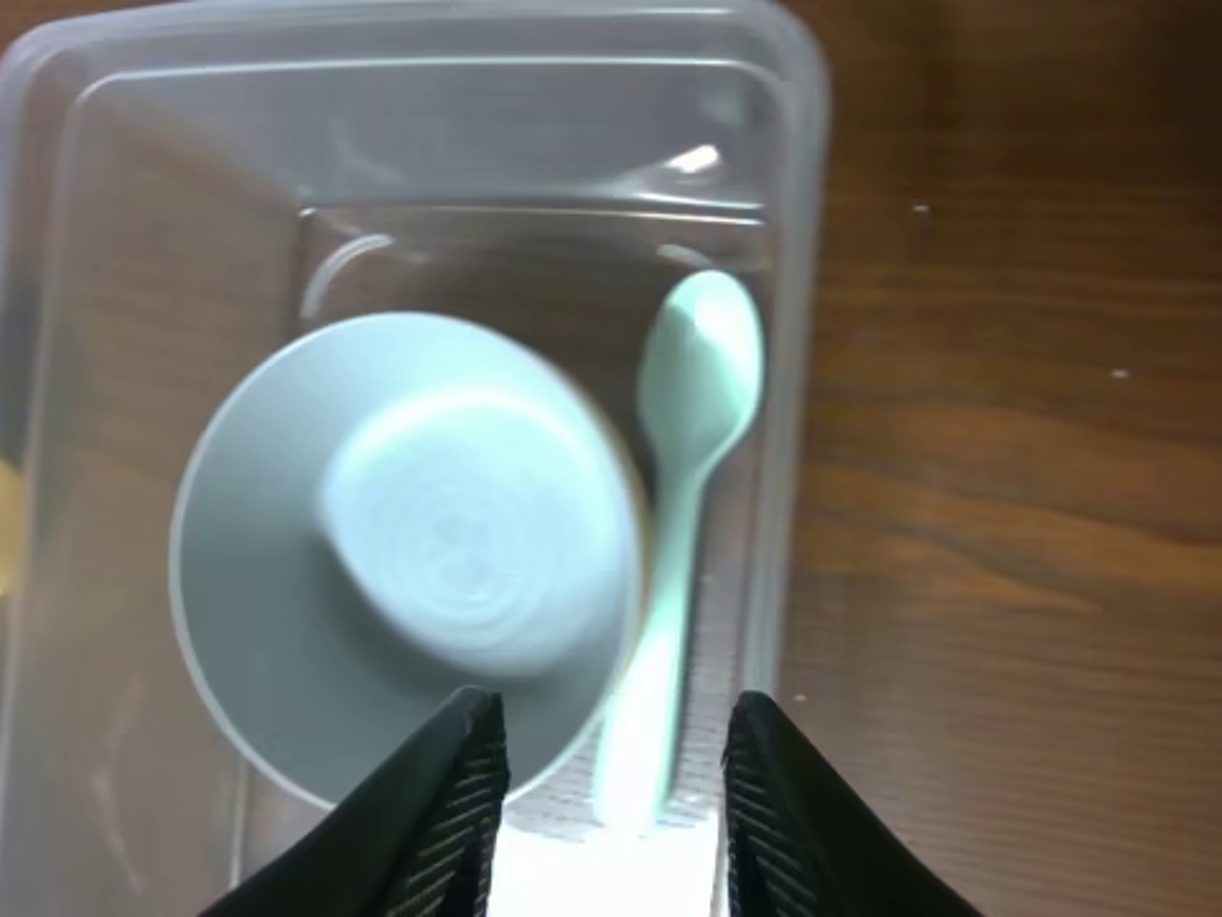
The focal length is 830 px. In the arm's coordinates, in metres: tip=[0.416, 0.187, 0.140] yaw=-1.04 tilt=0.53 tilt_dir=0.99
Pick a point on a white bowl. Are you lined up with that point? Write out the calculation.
White bowl: pixel (406, 518)
Going straight down, the gripper lands at: (737, 598)
Gap right in the image ≈ -0.092 m
Gap up in the image ≈ 0.021 m
Image right, in the arm's axes = (cos(yaw), sin(yaw)) = (cos(-1.04), sin(-1.04)) = (0.506, -0.862)
Image up, in the arm's axes = (-sin(yaw), cos(yaw)) = (0.862, 0.506)
Move = gap right * image right + gap up * image up = -0.092 * (0.506, -0.862) + 0.021 * (0.862, 0.506) = (-0.028, 0.090) m
New position = tip + move = (0.416, 0.187) + (-0.028, 0.090) = (0.388, 0.277) m
Distance to move = sqrt((-0.028)^2 + 0.090^2) = 0.094 m
Lined up (within 0.02 m)? 0.094 >= 0.02, so no
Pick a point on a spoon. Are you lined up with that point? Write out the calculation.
Spoon: pixel (701, 352)
Going straight down, the gripper lands at: (737, 598)
Gap right in the image ≈ -0.008 m
Gap up in the image ≈ 0.069 m
Image right, in the arm's axes = (cos(yaw), sin(yaw)) = (cos(-1.04), sin(-1.04)) = (0.506, -0.862)
Image up, in the arm's axes = (-sin(yaw), cos(yaw)) = (0.862, 0.506)
Move = gap right * image right + gap up * image up = -0.008 * (0.506, -0.862) + 0.069 * (0.862, 0.506) = (0.055, 0.042) m
New position = tip + move = (0.416, 0.187) + (0.055, 0.042) = (0.471, 0.229) m
Distance to move = sqrt(0.055^2 + 0.042^2) = 0.069 m
Lined up (within 0.02 m)? 0.069 >= 0.02, so no
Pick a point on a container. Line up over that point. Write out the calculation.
Container: pixel (276, 166)
Going straight down, the gripper lands at: (737, 598)
Gap right in the image ≈ -0.128 m
Gap up in the image ≈ 0.122 m
Image right, in the arm's axes = (cos(yaw), sin(yaw)) = (cos(-1.04), sin(-1.04)) = (0.506, -0.862)
Image up, in the arm's axes = (-sin(yaw), cos(yaw)) = (0.862, 0.506)
Move = gap right * image right + gap up * image up = -0.128 * (0.506, -0.862) + 0.122 * (0.862, 0.506) = (0.040, 0.172) m
New position = tip + move = (0.416, 0.187) + (0.040, 0.172) = (0.456, 0.359) m
Distance to move = sqrt(0.040^2 + 0.172^2) = 0.177 m
Lined up already (within 0.02 m)? 0.177 >= 0.02, so no
